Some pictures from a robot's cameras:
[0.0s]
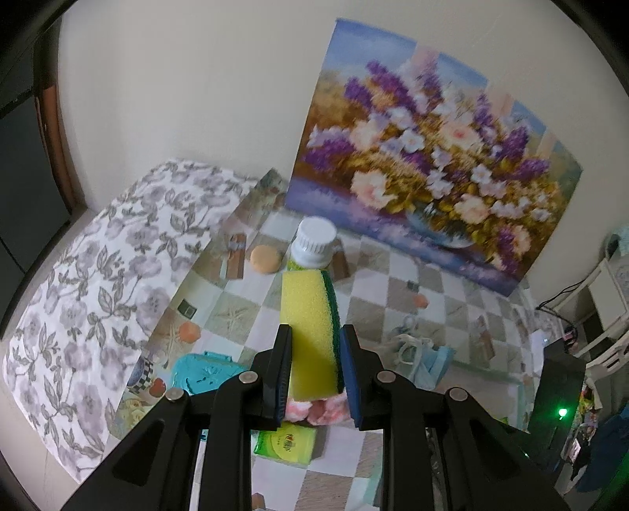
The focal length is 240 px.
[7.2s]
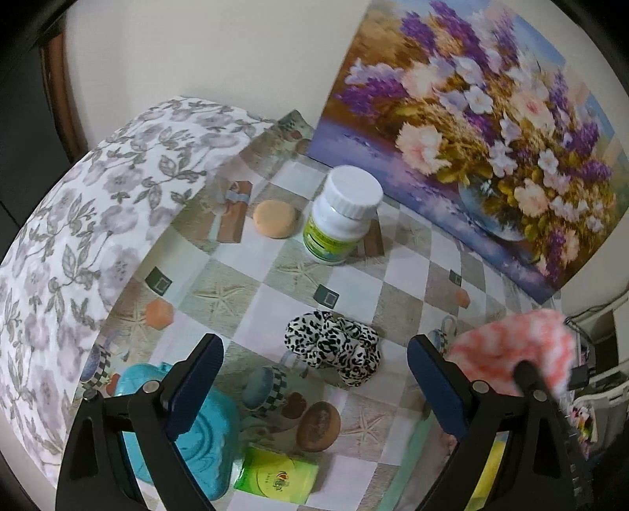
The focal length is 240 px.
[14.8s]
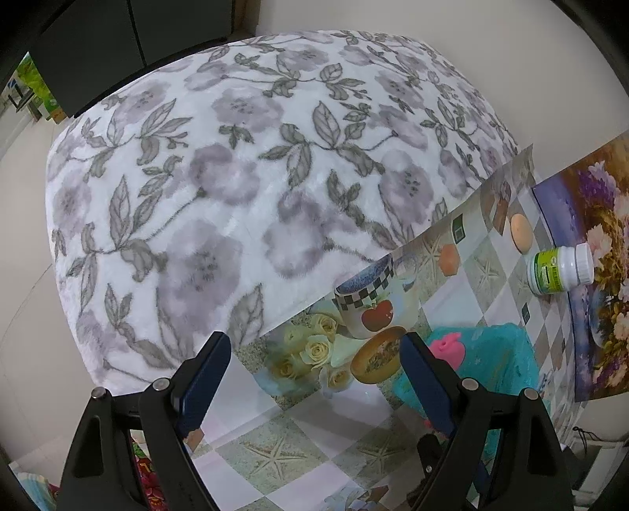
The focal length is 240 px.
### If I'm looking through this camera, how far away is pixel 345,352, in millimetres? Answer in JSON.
{"value_mm": 162}

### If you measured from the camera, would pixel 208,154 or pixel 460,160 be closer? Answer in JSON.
{"value": "pixel 208,154"}

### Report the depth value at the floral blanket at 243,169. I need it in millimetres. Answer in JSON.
{"value_mm": 171}

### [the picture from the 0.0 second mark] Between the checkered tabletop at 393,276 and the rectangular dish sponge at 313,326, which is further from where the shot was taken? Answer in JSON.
{"value": "checkered tabletop"}

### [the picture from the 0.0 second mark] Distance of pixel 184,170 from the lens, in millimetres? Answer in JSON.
{"value_mm": 500}

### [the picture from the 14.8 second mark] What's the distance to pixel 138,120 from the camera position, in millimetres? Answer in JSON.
{"value_mm": 157}

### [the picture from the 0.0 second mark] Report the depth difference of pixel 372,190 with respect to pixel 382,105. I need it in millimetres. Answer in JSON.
{"value_mm": 95}

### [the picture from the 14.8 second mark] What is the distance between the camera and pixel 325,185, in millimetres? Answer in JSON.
{"value_mm": 183}

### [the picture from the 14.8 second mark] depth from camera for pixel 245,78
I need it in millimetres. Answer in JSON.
{"value_mm": 187}

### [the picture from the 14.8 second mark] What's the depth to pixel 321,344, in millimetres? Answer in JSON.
{"value_mm": 157}

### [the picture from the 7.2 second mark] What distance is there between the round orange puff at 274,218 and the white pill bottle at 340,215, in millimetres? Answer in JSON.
{"value_mm": 94}

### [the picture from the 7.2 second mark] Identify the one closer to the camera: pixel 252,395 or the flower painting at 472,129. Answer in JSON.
{"value": "pixel 252,395"}

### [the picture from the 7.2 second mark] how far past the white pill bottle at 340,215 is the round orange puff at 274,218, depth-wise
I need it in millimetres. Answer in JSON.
{"value_mm": 65}

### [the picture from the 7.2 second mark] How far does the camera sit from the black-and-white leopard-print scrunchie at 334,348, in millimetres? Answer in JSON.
{"value_mm": 200}

